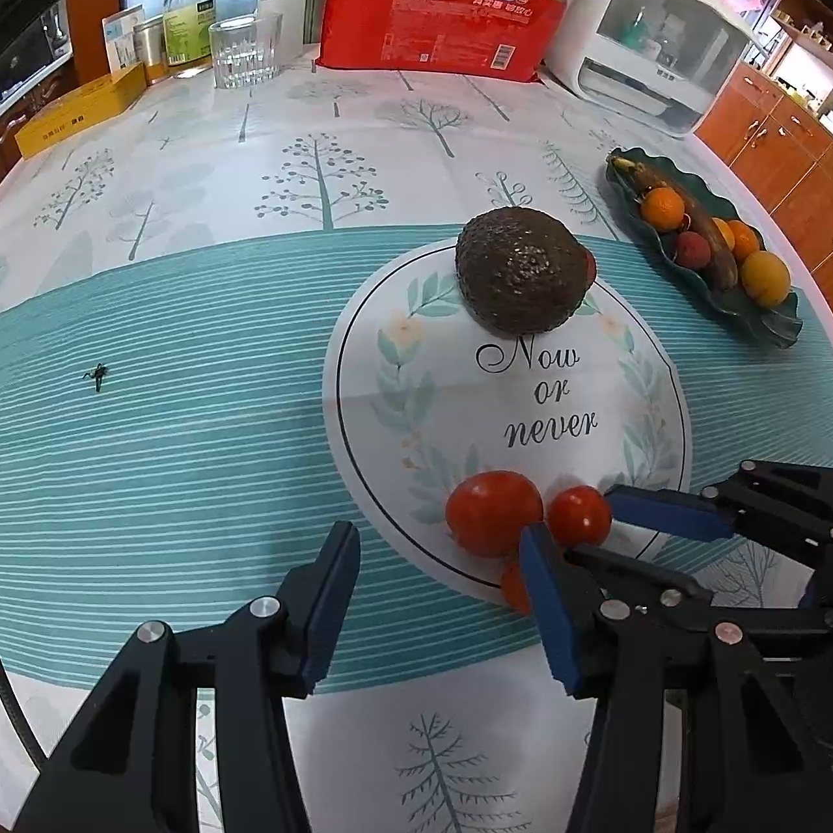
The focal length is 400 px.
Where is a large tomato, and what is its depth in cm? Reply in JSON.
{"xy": [489, 508], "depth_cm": 13.7}
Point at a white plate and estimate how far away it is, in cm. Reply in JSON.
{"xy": [431, 399], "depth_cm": 17.7}
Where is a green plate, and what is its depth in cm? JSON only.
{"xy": [756, 317], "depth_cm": 25.7}
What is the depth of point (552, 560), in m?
0.095
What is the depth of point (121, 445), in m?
0.140
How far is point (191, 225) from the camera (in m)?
0.190
